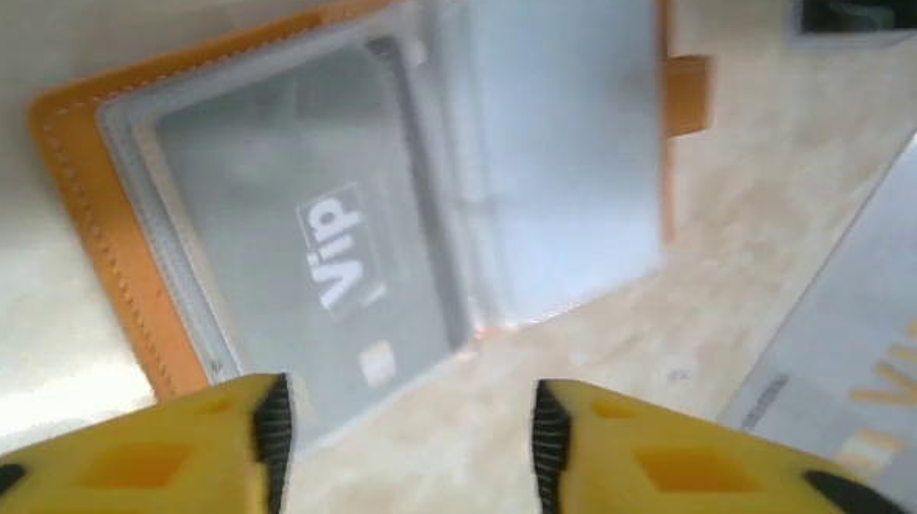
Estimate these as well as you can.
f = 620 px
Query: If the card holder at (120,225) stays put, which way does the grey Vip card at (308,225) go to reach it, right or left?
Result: left
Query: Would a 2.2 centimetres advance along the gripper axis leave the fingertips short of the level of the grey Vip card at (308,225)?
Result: yep
